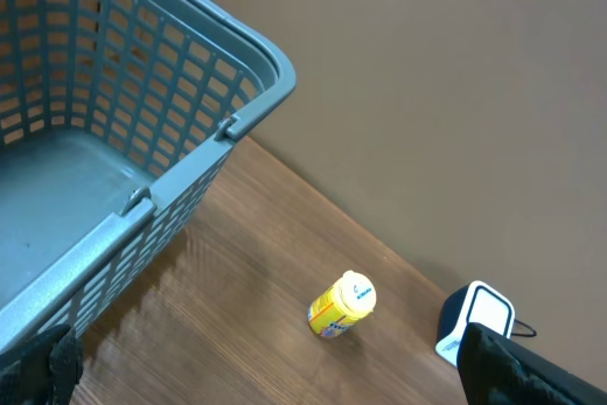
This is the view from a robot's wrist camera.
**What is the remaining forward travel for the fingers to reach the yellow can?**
~302 mm

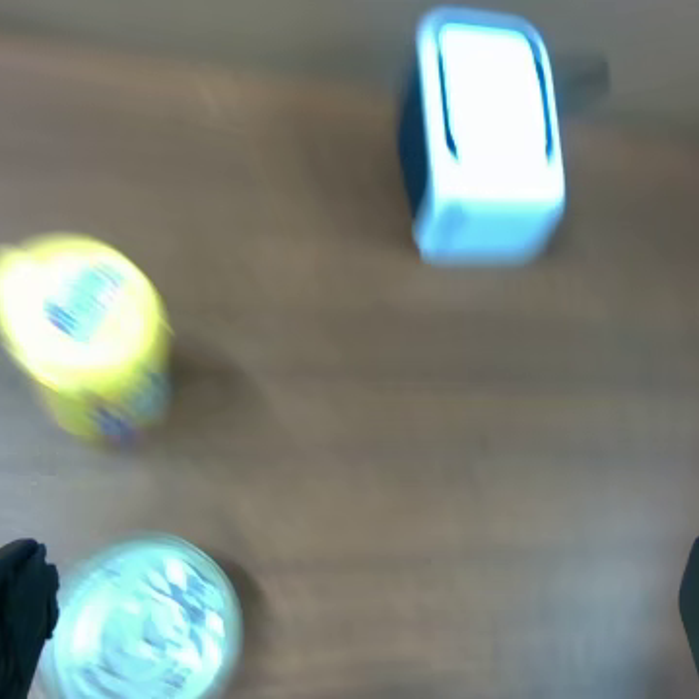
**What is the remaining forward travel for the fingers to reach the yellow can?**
~140 mm

